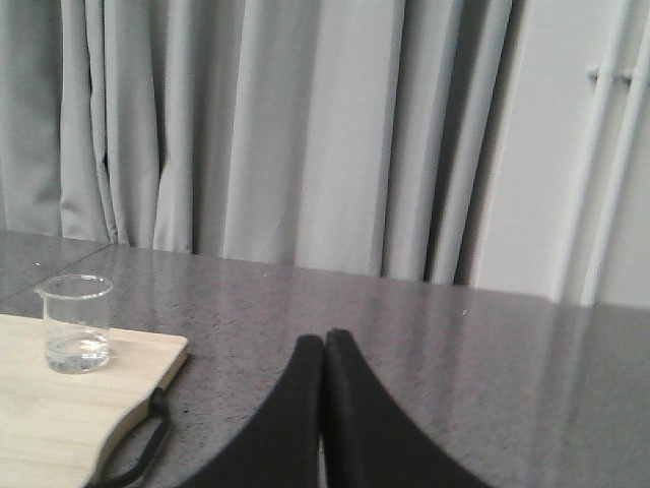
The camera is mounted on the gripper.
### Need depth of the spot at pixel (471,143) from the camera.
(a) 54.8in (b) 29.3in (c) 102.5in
(b) 29.3in

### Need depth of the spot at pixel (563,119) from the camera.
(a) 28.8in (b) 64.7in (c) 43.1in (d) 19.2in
(a) 28.8in

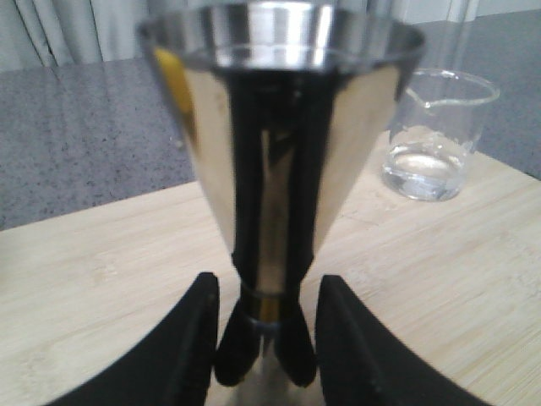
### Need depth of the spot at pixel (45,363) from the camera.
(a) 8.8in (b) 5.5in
(b) 5.5in

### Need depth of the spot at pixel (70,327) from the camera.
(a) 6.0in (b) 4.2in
(a) 6.0in

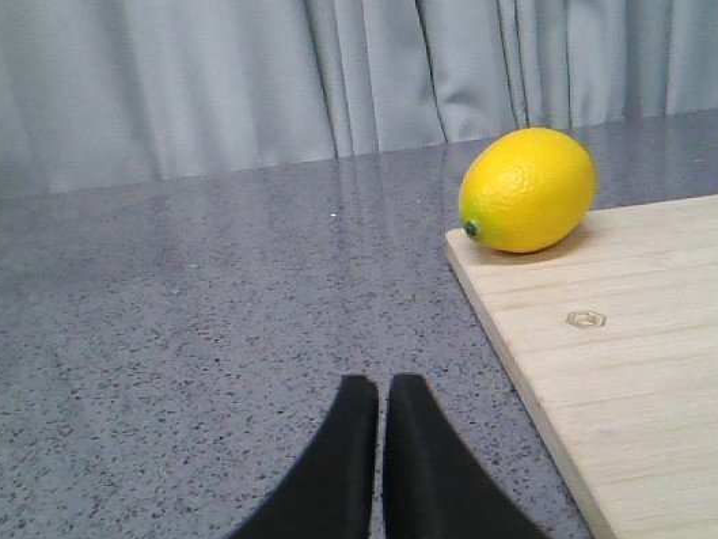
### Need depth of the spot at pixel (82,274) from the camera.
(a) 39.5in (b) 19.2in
(b) 19.2in

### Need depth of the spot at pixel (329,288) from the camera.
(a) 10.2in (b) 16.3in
(b) 16.3in

